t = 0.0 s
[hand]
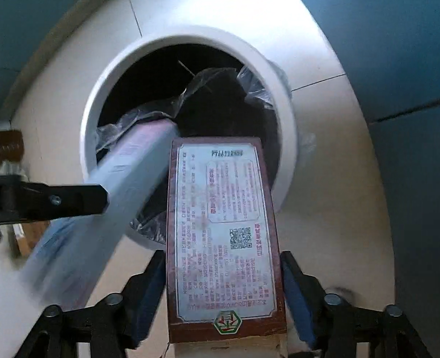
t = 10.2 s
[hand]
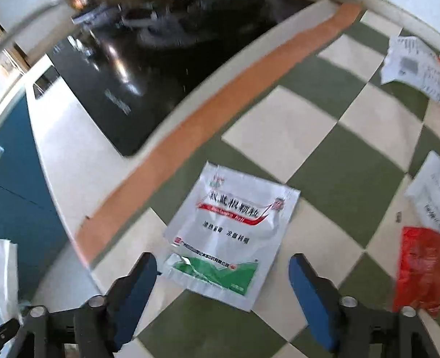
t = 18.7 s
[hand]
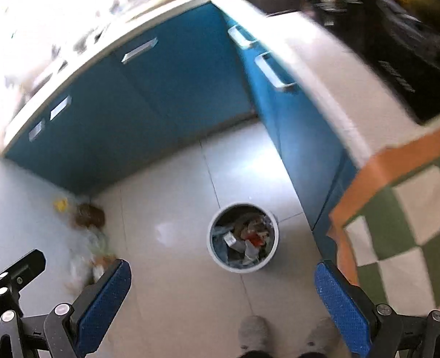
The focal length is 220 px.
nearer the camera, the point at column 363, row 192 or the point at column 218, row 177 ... The point at column 363, row 192
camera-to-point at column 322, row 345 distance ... 61 centimetres
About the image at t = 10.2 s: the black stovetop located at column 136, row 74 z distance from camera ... 24 centimetres
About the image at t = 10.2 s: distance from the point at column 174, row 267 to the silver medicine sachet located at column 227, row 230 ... 4 centimetres
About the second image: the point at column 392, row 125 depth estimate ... 15 centimetres
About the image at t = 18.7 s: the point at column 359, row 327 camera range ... 6 centimetres
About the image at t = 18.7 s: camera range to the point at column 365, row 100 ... 24 centimetres
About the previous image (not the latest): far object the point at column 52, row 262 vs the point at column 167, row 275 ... The point at column 52, row 262
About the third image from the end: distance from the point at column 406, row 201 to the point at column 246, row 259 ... 25 centimetres
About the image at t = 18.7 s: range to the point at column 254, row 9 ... 41 centimetres
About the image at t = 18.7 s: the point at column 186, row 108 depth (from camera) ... 100 centimetres
